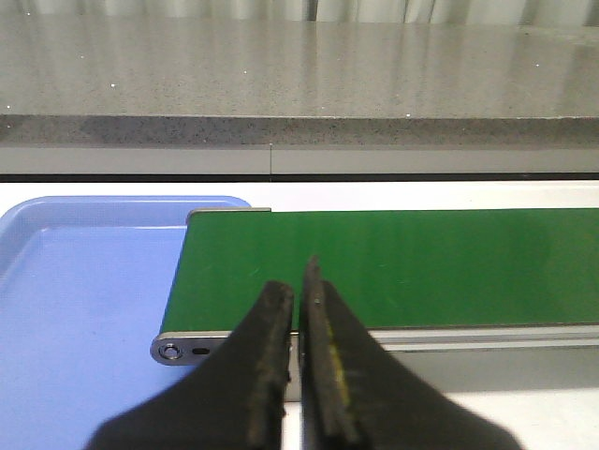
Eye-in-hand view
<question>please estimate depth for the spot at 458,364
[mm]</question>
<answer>383 mm</answer>
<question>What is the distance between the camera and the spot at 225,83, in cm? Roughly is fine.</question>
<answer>69 cm</answer>
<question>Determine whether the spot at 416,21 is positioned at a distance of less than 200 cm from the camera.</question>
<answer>yes</answer>
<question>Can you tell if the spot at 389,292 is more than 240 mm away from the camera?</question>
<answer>yes</answer>
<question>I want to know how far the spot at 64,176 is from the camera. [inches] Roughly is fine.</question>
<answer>24 in</answer>
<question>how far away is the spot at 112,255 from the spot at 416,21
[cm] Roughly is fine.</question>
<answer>93 cm</answer>
